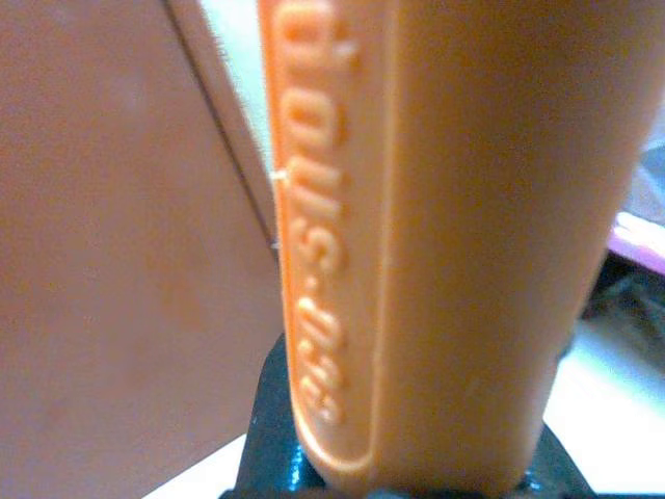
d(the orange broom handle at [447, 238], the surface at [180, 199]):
62.0 cm
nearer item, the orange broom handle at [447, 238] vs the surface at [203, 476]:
the orange broom handle at [447, 238]
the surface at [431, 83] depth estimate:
4.2 cm
